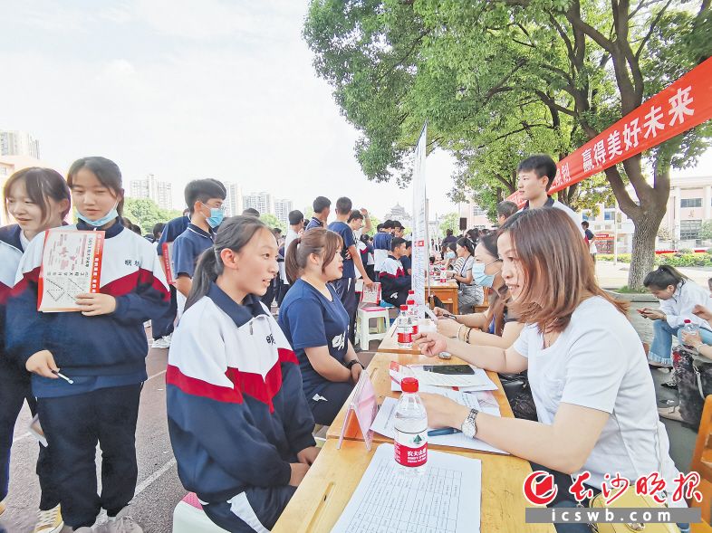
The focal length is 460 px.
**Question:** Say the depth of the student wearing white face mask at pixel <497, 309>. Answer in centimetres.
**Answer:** 269.9cm

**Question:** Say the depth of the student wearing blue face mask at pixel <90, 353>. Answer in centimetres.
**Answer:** 175.7cm

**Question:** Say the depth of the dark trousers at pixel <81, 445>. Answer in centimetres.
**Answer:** 177.1cm

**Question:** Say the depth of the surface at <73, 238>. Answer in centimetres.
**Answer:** 172.3cm

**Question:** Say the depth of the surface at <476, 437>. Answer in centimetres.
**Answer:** 134.8cm

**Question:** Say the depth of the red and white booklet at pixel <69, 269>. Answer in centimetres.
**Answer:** 171.4cm

